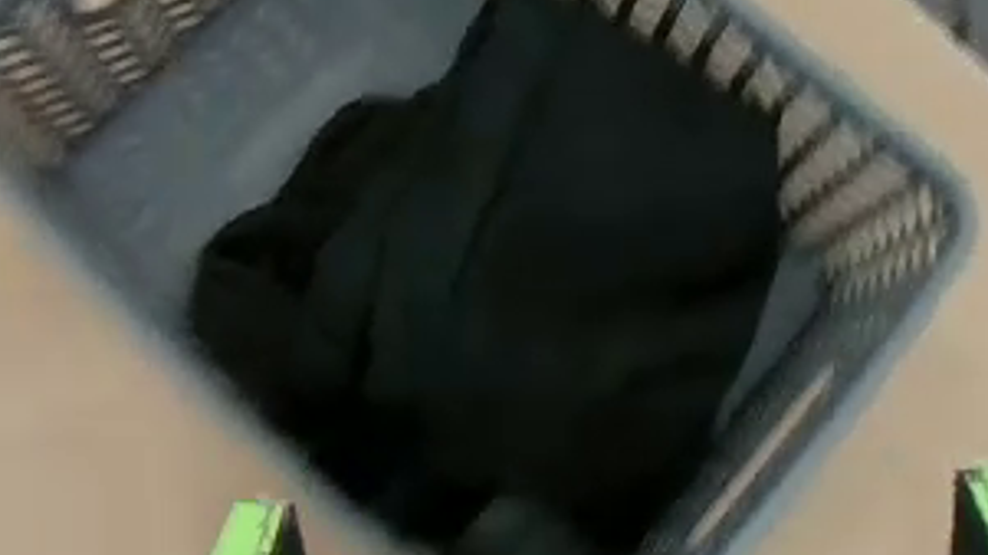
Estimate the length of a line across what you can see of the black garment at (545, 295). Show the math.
Real span: about 19.2 cm
Edge pixels: (329, 122), (716, 432)
Apparent span = sqrt((716 - 329)^2 + (432 - 122)^2) = 496 px
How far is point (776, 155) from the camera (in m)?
0.416
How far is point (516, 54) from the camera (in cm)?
38.6
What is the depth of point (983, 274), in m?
0.520
